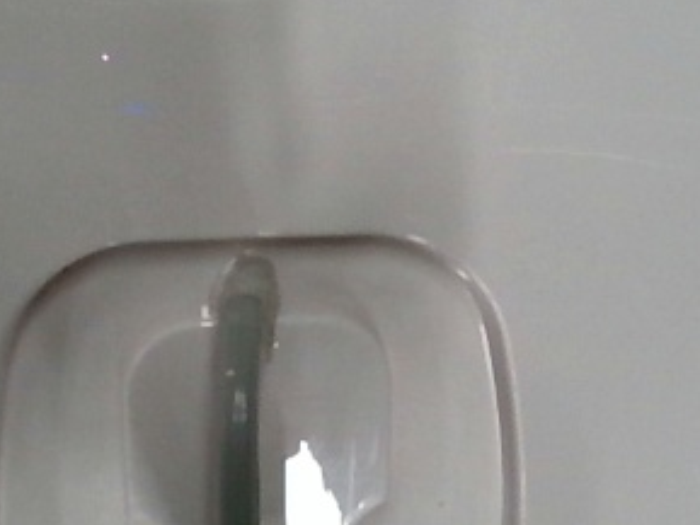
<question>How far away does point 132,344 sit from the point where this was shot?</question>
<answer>18.5 cm</answer>
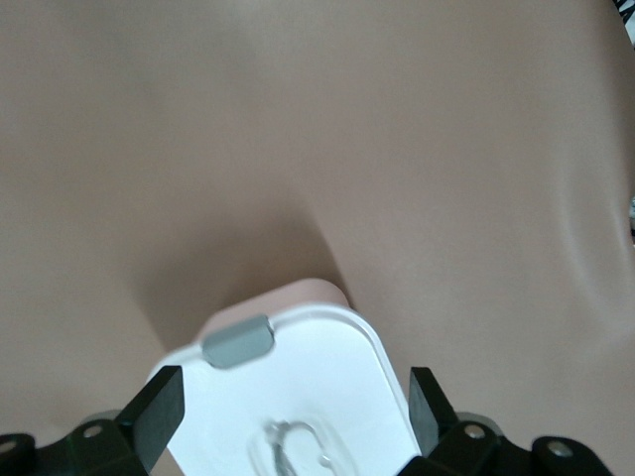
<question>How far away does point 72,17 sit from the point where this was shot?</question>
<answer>40.1 cm</answer>
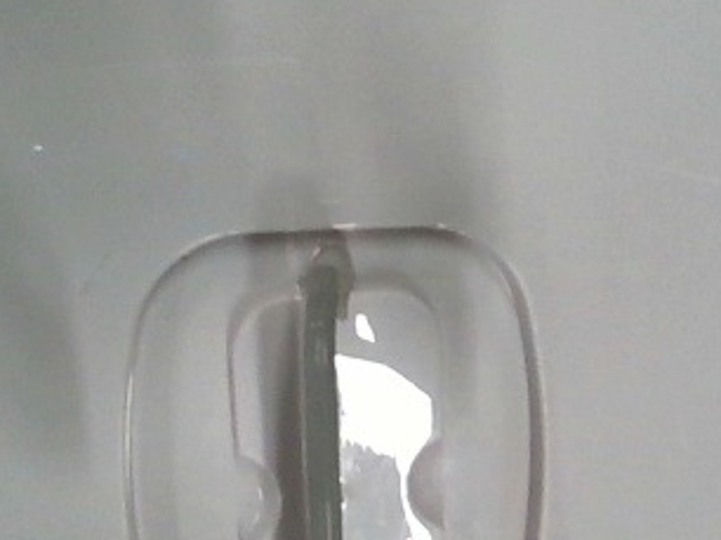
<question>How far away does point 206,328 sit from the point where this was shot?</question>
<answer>20.7 cm</answer>
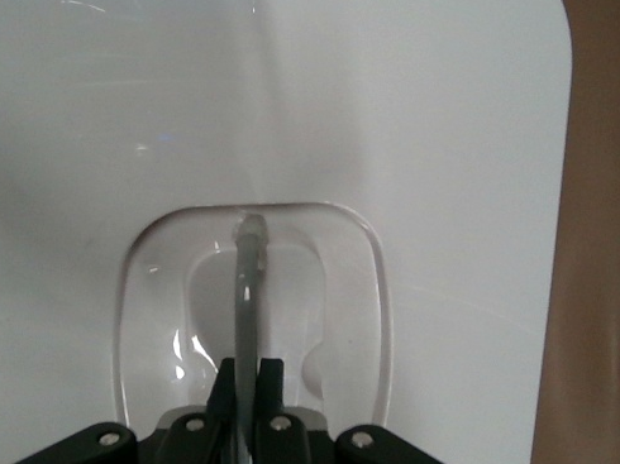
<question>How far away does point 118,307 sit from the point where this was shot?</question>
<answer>16.8 cm</answer>
